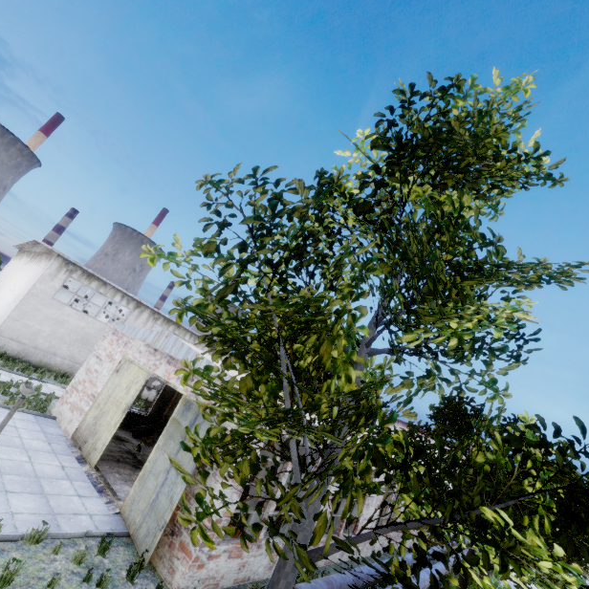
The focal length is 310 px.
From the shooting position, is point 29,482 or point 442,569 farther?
point 442,569

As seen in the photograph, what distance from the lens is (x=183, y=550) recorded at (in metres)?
7.90

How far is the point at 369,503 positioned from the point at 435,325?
1640cm

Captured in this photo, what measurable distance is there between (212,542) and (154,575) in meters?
8.20

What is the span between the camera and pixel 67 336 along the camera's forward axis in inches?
937

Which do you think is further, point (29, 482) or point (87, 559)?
point (29, 482)

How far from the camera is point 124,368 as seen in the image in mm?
13926

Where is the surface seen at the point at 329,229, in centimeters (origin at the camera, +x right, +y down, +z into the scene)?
(67, -126, 593)

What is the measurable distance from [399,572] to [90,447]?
13667mm

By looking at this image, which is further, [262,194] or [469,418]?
[469,418]

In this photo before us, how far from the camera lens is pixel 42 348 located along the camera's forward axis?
74.5ft

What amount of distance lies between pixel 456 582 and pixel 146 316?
29492mm

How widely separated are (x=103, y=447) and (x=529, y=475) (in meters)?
13.6

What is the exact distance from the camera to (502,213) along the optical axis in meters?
6.54

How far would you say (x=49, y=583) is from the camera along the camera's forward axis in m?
6.05

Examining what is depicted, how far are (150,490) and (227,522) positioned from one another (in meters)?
2.63

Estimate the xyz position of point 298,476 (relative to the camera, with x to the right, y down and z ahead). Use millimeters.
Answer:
(50, 2096, 3496)

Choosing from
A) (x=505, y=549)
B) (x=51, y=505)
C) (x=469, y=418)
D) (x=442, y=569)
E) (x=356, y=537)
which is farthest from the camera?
(x=442, y=569)

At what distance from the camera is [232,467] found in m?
3.39

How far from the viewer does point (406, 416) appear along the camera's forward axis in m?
2.64

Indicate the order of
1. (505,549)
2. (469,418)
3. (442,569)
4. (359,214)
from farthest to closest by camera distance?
(442,569), (469,418), (359,214), (505,549)

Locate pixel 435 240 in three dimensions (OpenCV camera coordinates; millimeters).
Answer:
(1912, -732, 4170)

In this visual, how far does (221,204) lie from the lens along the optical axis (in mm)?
3146
